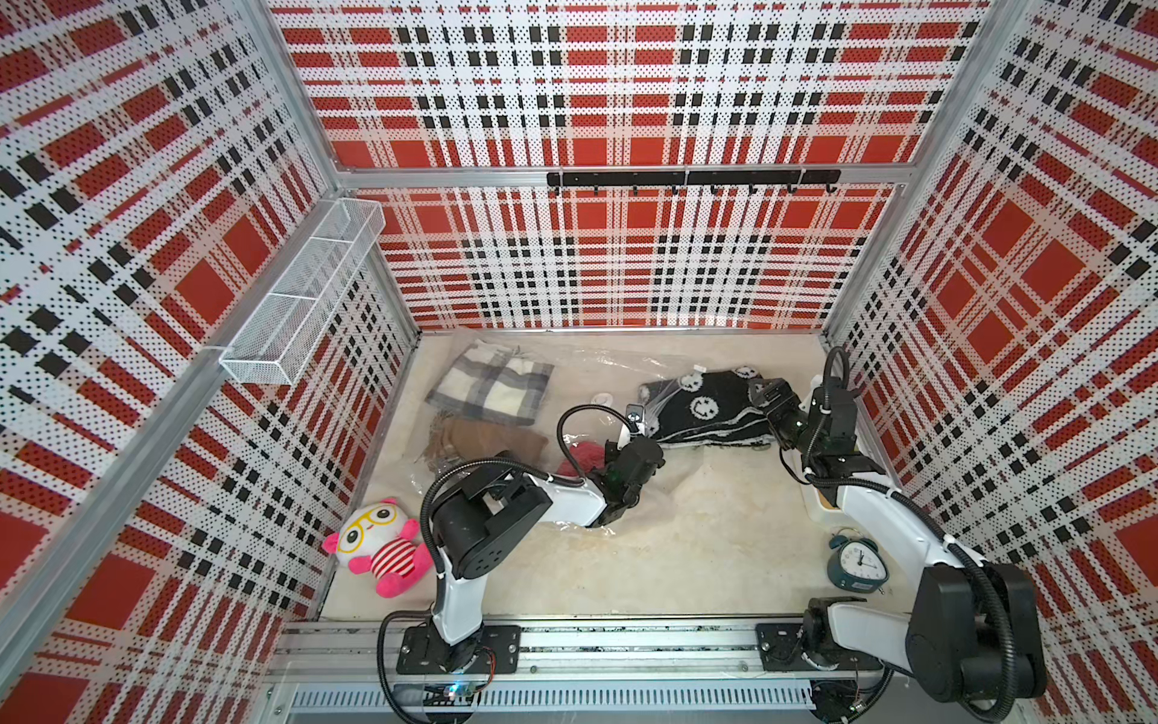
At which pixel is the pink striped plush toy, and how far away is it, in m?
(377, 539), 0.790 m
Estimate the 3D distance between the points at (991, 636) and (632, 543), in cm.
54.9
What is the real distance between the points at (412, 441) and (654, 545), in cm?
55.5
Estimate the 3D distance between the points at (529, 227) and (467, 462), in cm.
69.5
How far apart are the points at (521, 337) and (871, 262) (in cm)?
92.3
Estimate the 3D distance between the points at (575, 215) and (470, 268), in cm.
31.4
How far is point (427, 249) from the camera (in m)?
1.07
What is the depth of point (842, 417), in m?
0.65
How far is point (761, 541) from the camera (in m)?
0.88
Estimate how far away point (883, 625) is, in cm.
53.7
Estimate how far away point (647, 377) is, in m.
1.11
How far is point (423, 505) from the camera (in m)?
0.49
